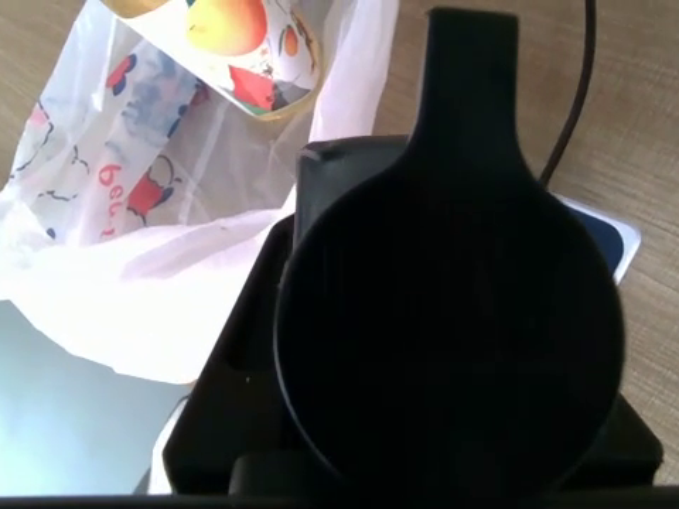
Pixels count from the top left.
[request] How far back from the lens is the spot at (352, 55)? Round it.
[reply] 22 centimetres
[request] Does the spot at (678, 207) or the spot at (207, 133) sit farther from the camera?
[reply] The spot at (207, 133)
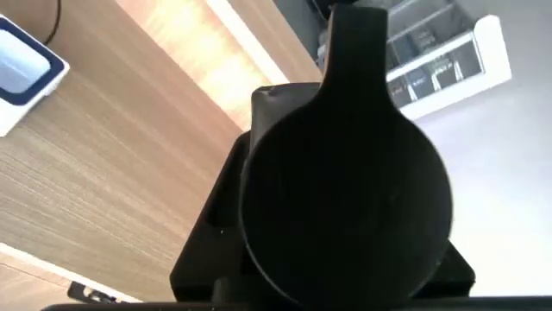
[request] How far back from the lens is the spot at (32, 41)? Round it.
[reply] 36 centimetres
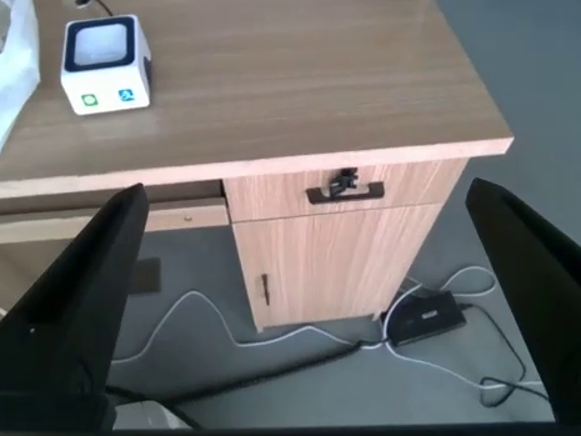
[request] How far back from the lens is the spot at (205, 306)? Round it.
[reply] 102 centimetres
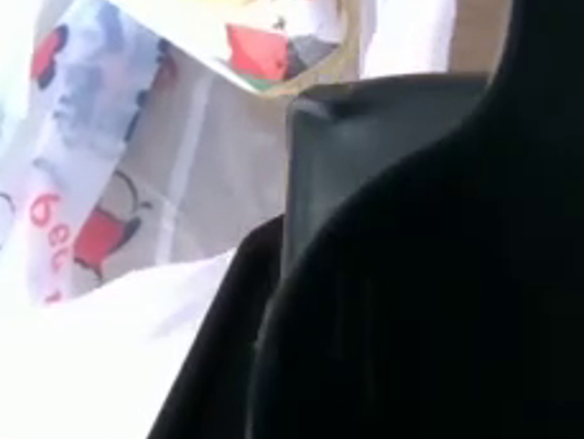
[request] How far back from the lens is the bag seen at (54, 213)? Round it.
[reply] 40 centimetres
